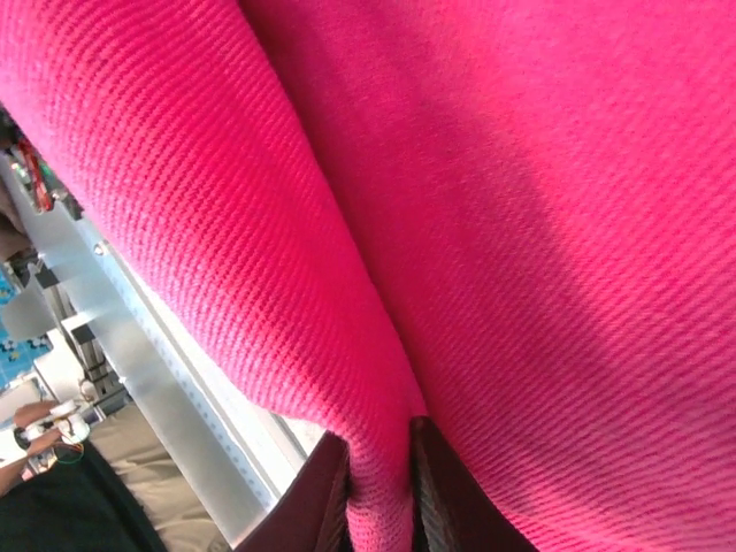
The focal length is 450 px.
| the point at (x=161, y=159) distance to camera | 7cm |
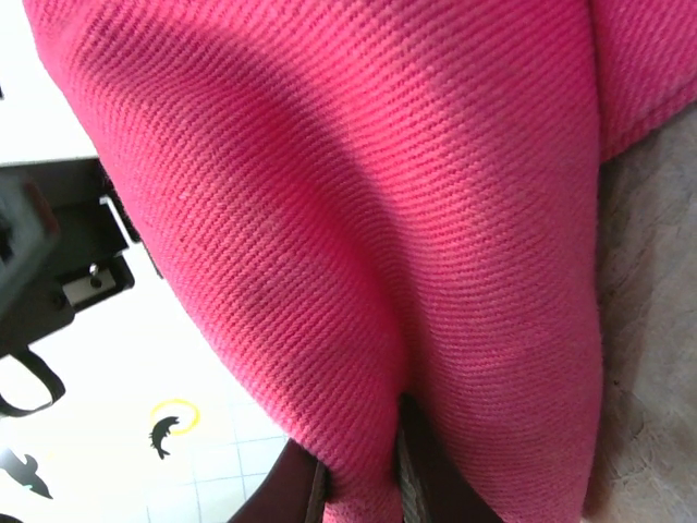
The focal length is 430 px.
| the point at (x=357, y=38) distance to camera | 6cm |
